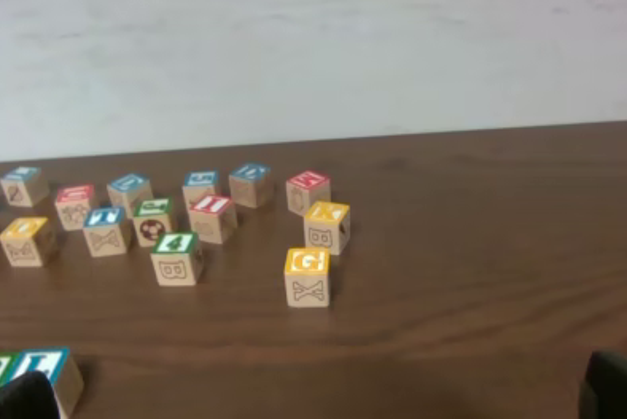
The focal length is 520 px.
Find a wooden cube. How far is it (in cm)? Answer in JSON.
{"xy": [309, 184], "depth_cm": 45.8}
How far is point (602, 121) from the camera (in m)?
0.61
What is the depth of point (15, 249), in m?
0.42
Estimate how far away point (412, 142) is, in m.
0.60
